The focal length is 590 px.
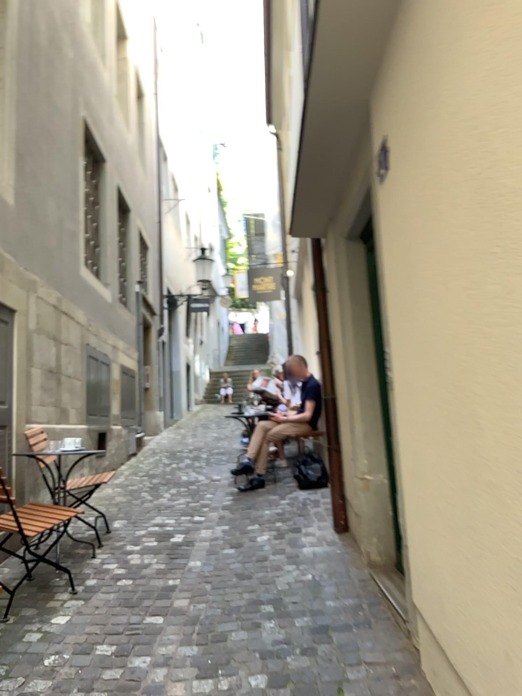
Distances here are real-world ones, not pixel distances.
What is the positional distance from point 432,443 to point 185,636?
5.37 ft

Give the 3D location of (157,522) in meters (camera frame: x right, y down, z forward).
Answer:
(-0.86, 1.45, 4.84)

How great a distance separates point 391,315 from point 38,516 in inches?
88.5

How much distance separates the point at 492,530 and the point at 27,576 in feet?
9.93

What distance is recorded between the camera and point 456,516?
173 centimetres

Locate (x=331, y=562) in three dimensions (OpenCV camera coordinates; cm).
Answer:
(44, 136, 367)

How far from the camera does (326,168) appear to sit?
3332 mm

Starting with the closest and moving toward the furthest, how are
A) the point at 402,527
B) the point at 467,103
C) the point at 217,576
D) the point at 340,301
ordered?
the point at 467,103 → the point at 402,527 → the point at 217,576 → the point at 340,301

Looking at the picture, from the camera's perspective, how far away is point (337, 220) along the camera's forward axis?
4.11 metres

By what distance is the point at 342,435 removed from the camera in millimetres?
3932

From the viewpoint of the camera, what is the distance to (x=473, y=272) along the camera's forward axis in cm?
149

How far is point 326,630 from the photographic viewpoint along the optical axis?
2744 mm

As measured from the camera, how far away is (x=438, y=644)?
2.05 meters

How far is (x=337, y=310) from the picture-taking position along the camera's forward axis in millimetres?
4020

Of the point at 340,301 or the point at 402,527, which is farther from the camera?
the point at 340,301

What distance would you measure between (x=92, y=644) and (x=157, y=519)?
219 cm

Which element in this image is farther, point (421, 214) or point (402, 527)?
point (402, 527)

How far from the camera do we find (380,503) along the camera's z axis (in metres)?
3.44

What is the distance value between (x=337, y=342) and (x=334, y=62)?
1.99 m

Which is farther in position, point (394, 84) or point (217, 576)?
point (217, 576)

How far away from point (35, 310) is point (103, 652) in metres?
2.91

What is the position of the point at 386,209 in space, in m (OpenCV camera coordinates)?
(0.53, -0.58, 2.49)

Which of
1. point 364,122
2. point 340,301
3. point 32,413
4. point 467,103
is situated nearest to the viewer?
point 467,103
